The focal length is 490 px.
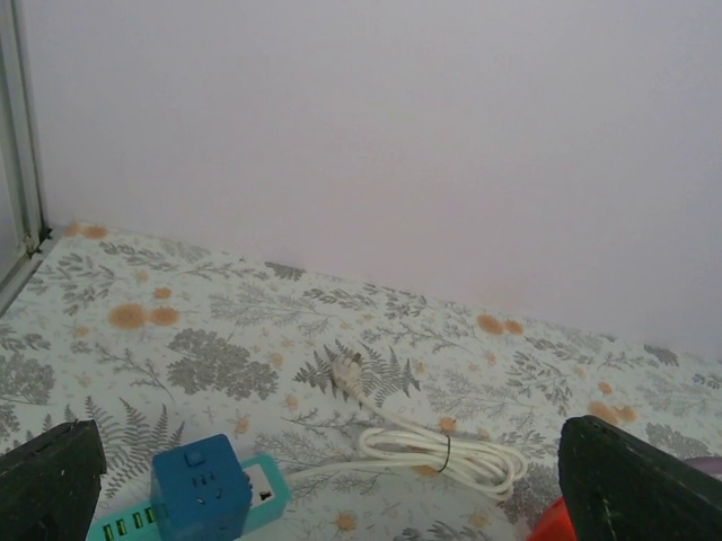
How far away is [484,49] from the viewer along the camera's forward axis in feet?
1.674

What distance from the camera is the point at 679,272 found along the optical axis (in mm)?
717

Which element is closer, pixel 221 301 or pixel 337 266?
pixel 221 301

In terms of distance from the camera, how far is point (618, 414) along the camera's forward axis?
67.3 cm

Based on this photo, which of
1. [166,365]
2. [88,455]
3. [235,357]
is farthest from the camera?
[235,357]

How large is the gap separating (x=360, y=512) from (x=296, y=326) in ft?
0.767

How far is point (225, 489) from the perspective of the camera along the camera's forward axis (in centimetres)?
34.2

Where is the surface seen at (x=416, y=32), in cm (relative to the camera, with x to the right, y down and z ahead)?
(5.5, -24.1, 49.7)

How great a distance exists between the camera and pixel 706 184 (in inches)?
24.58

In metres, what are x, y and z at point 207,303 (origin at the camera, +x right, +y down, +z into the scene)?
(-0.192, 0.041, 0.593)

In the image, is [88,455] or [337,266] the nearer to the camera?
[88,455]

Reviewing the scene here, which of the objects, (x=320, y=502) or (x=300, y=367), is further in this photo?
(x=300, y=367)

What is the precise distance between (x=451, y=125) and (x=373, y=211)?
0.143 meters

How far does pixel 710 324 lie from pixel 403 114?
0.597 m

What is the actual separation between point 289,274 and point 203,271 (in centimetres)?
11.8

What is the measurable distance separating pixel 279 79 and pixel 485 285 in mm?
407

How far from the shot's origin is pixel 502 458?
1.667ft

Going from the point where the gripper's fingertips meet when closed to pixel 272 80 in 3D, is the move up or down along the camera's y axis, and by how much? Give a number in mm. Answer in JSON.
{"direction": "up", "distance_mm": 240}

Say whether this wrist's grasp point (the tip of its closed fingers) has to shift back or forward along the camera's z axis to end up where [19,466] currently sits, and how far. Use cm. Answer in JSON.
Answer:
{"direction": "back", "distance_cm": 2.7}

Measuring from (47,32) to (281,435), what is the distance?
1.589 feet

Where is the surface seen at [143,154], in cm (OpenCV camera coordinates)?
(-26.5, -14.1, 57.3)

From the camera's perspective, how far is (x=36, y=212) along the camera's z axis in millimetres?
596

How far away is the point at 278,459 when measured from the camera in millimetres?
470

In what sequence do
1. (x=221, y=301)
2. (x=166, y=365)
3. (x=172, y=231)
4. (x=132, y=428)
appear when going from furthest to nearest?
(x=172, y=231)
(x=221, y=301)
(x=166, y=365)
(x=132, y=428)

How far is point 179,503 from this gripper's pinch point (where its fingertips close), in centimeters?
28.9

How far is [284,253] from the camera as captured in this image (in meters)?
0.678

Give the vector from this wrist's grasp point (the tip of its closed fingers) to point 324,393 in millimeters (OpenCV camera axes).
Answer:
(-36, 104, 451)
